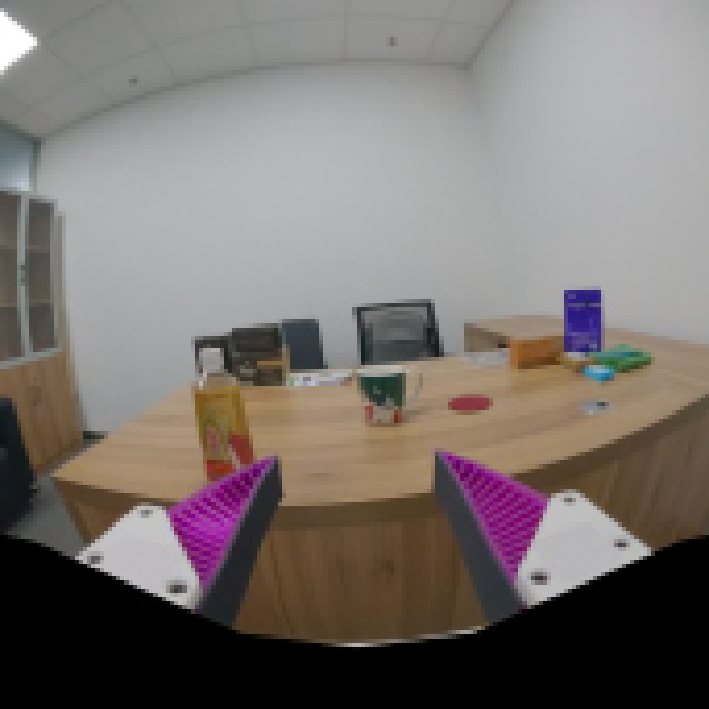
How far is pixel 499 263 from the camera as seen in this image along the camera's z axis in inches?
86.98

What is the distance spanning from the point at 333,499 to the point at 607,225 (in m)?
1.469

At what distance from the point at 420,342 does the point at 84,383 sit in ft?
7.647

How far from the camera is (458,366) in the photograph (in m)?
1.012

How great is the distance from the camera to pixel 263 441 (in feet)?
1.992

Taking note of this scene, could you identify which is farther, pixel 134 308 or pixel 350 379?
pixel 134 308

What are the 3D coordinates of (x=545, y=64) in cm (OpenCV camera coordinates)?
(95.0, -139.4, 113.8)

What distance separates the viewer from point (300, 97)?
191.1 centimetres

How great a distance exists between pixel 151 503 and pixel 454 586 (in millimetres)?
462

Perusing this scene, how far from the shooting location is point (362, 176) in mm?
2043

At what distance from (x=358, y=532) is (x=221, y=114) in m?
2.468

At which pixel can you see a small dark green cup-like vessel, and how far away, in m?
(387, 391), 0.632 m

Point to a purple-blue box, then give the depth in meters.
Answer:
[582, 321], 0.879 meters

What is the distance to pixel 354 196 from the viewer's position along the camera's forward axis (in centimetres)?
206.2

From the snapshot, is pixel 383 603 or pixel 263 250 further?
pixel 263 250

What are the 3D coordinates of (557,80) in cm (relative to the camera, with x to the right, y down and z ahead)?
(96.8, -125.5, 111.5)

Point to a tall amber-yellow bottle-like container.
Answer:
(221, 412)

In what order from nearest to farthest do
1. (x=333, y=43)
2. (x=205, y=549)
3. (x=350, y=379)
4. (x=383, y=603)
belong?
(x=205, y=549) → (x=383, y=603) → (x=350, y=379) → (x=333, y=43)

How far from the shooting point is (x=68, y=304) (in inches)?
78.02

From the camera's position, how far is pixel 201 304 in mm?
2083

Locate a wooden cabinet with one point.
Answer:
(26, 321)

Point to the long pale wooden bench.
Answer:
[516,416]
